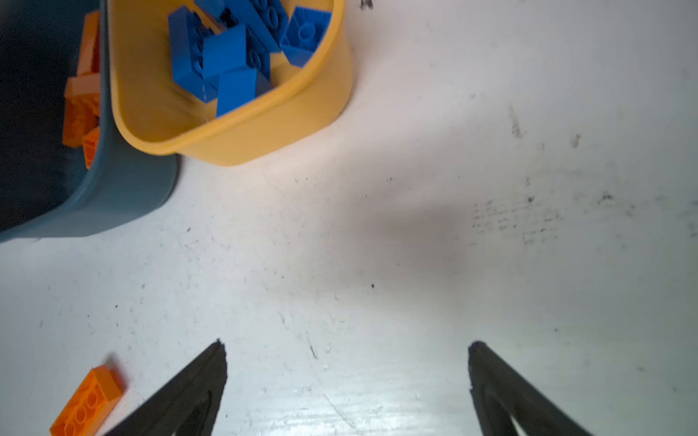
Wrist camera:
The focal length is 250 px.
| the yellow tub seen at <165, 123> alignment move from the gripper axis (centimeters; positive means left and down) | (+14, -6) |
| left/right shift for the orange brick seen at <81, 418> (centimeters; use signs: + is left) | +22 |
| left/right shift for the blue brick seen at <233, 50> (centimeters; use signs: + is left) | +8 |
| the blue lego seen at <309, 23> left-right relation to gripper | left |
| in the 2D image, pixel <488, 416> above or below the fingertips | below |
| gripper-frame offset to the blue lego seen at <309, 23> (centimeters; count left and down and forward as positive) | (+3, -12, +15) |
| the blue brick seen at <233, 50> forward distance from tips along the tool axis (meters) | 0.15 |
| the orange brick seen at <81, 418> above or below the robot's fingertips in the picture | below |
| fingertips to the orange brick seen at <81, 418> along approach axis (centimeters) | 5 |
